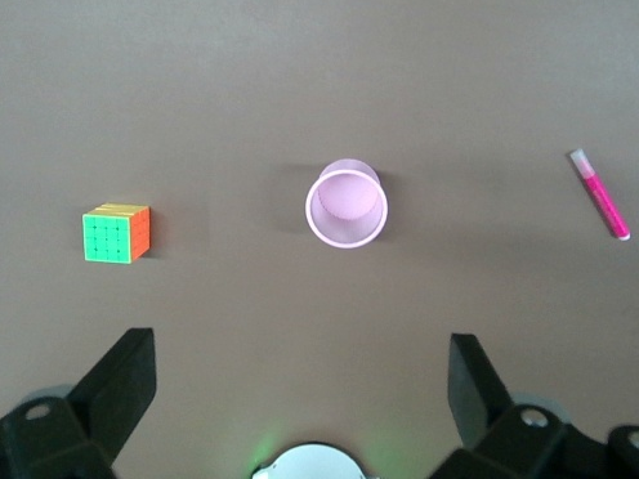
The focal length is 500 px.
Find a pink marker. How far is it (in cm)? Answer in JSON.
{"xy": [591, 179], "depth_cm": 61.3}
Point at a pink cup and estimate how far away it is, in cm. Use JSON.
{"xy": [345, 207], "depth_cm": 63.8}
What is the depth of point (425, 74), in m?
0.615
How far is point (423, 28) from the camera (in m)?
0.605
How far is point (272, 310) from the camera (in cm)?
68.2
